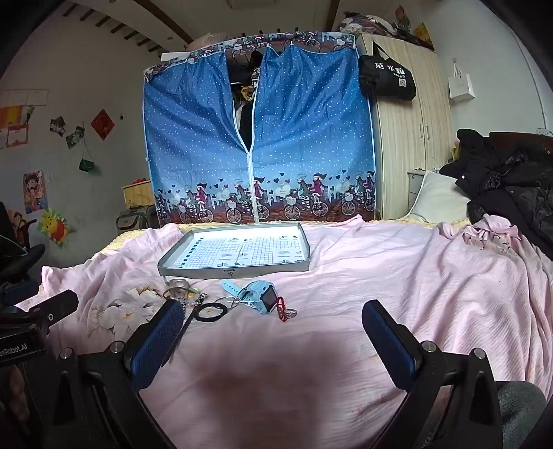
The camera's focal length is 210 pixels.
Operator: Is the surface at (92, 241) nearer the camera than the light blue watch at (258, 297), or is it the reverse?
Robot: light blue watch at (258, 297)
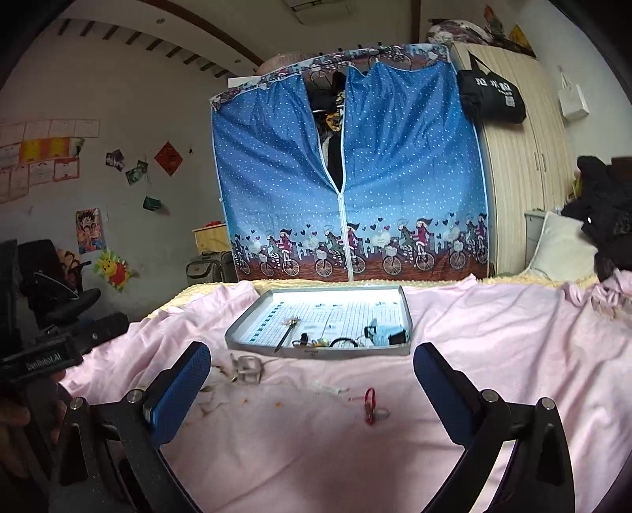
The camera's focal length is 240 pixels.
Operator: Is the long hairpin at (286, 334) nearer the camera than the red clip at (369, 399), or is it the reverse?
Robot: red clip
